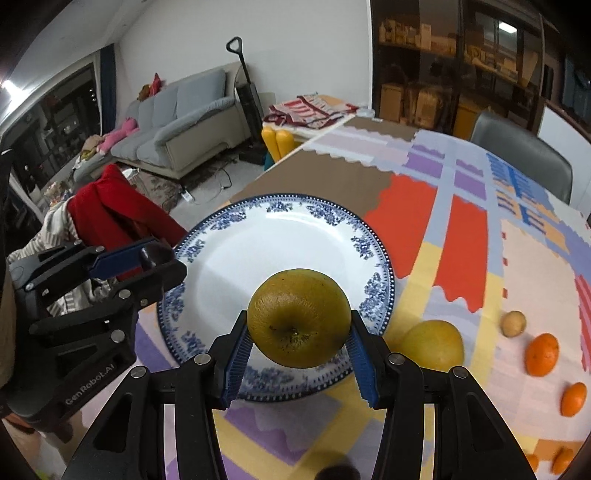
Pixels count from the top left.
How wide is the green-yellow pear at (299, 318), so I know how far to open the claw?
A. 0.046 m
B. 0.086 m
A. 0.046 m

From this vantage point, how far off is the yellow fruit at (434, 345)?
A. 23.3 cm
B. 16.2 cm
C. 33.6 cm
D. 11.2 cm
D. 11.2 cm

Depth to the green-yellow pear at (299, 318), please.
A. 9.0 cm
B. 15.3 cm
A. 9.0 cm

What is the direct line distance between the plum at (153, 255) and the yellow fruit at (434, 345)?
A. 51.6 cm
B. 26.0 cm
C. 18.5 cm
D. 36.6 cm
C. 18.5 cm

